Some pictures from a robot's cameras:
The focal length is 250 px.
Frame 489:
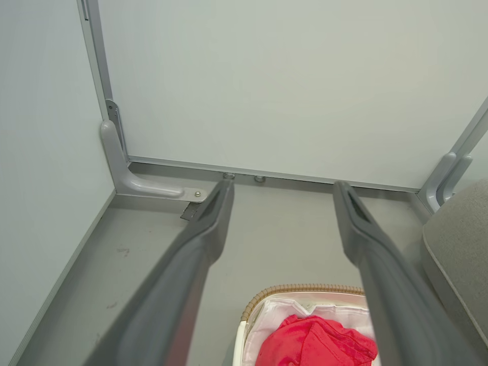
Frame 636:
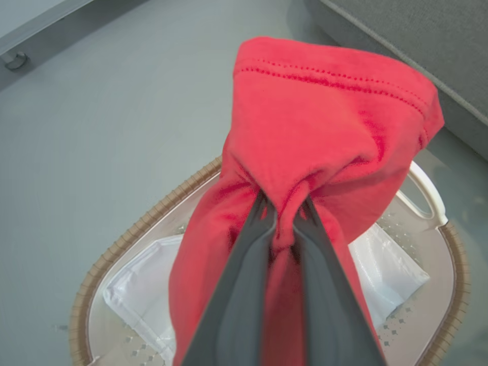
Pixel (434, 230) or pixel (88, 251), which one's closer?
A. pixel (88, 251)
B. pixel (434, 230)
B.
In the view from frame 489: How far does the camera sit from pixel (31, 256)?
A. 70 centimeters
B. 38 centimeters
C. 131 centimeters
B.
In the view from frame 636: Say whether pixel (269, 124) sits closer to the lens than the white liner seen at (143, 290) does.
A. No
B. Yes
B.
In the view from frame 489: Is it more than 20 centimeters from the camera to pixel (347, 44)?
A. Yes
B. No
A.
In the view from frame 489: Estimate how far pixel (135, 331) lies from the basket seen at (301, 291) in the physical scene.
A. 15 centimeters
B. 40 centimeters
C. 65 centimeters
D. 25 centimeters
B.
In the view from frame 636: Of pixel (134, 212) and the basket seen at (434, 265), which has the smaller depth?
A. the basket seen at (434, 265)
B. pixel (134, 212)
A.
